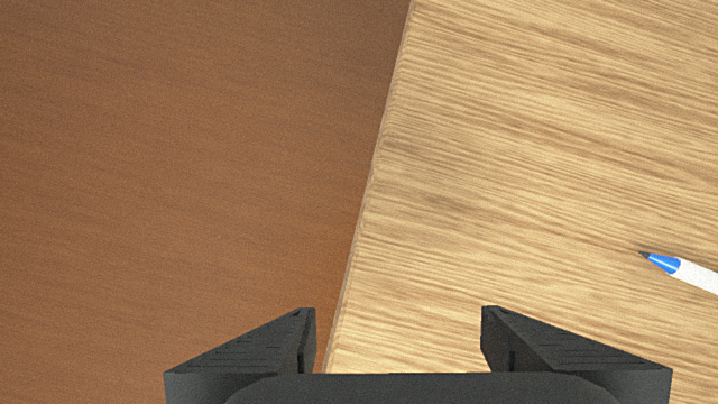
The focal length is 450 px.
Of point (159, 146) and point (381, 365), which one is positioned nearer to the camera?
point (381, 365)

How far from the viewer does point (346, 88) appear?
1000 millimetres

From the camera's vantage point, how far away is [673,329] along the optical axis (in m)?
0.212

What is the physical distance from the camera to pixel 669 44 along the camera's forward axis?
0.294 metres

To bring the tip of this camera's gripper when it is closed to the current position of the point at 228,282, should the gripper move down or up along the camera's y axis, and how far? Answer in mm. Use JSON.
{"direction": "down", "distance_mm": 98}

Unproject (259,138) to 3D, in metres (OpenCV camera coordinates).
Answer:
(-0.203, -0.130, 0.913)

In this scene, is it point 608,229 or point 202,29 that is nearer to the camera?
point 608,229

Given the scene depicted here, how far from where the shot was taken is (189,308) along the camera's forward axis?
0.761m

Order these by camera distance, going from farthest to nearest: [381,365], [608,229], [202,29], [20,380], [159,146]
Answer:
1. [202,29]
2. [159,146]
3. [20,380]
4. [608,229]
5. [381,365]

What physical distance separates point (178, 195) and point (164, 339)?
0.851 ft

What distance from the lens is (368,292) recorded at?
19.5 cm

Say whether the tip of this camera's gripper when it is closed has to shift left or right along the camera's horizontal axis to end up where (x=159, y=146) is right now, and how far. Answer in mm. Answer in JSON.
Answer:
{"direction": "left", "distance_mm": 402}

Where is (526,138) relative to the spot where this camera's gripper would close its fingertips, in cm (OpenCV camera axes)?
(7.8, -7.9, 8.7)

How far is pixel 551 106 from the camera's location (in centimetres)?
25.6

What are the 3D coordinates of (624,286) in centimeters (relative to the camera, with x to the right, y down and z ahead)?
(12.9, 4.1, 21.7)

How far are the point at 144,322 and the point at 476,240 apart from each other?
27.29 inches

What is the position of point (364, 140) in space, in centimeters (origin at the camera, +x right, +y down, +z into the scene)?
(1.1, -13.1, 95.2)

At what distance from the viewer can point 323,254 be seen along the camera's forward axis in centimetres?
83.8

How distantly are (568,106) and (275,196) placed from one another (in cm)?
67.4

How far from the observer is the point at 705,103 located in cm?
27.7

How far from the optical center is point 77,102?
0.878 meters

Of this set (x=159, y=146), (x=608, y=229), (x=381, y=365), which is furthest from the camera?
(x=159, y=146)

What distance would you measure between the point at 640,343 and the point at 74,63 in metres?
1.060

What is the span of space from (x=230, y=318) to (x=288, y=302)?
0.334 ft

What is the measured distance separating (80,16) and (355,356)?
108.2cm

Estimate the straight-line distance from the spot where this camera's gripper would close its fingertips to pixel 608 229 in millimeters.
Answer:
138
